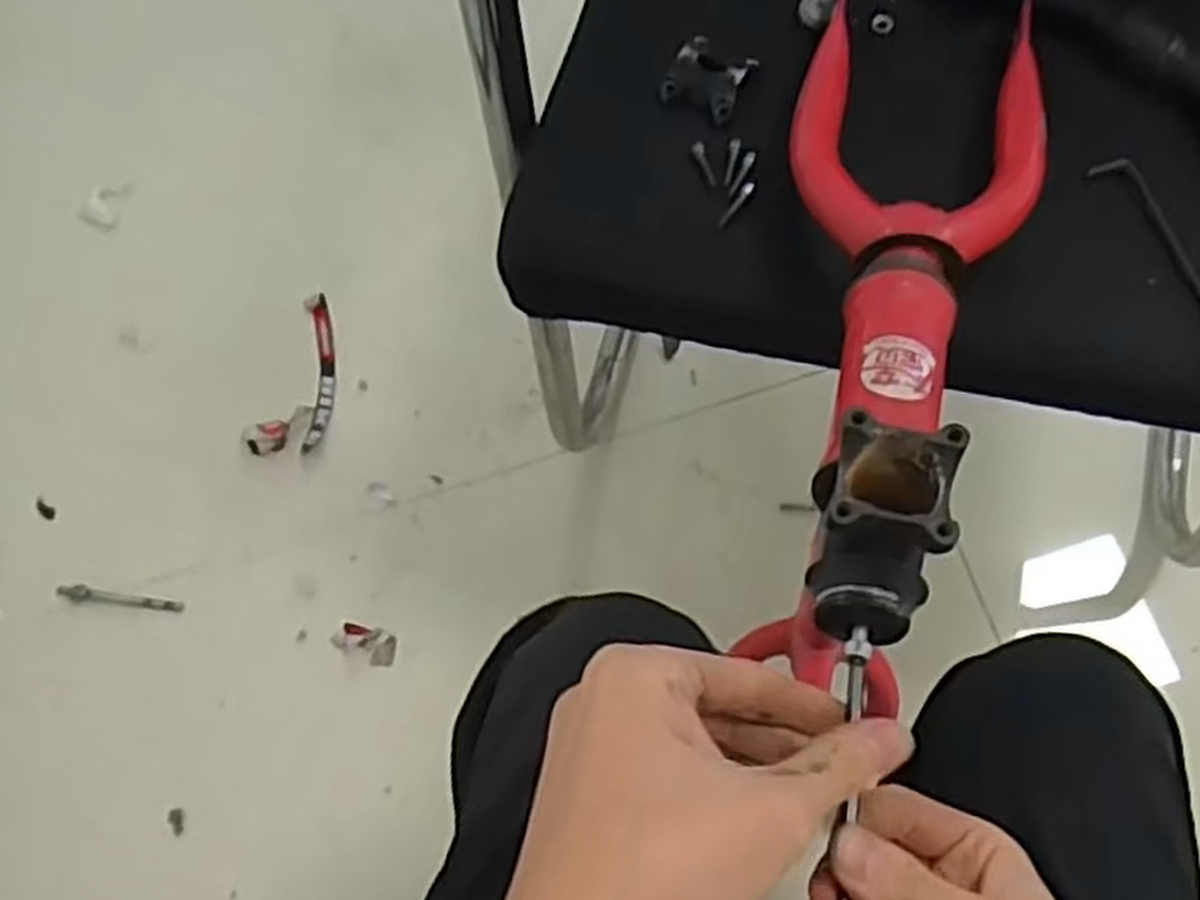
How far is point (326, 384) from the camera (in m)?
0.994
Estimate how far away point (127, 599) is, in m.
0.941
